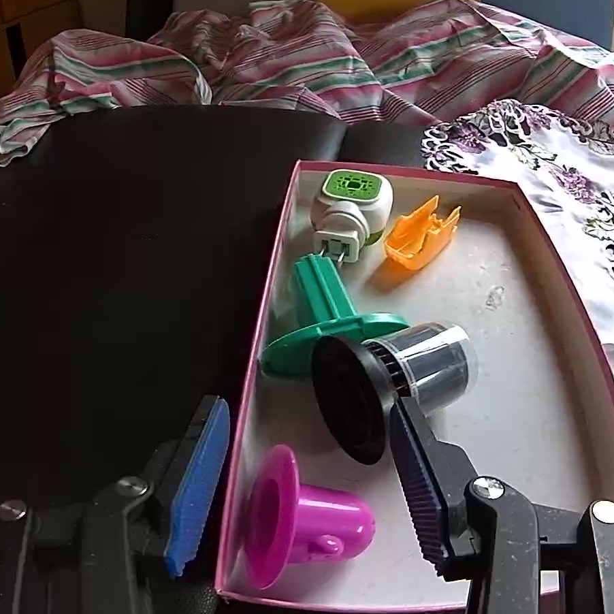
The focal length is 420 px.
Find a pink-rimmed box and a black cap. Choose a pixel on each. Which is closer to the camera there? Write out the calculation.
Pink-rimmed box: at (542, 421), depth ≈ 19.7 cm
Black cap: at (353, 384), depth ≈ 17.0 cm
Depths: 17.0 < 19.7
Closer: black cap
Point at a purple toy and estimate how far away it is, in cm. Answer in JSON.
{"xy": [297, 522], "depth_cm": 11.8}
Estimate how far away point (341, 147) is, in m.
0.43
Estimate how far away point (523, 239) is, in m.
0.30
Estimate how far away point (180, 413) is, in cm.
20.8
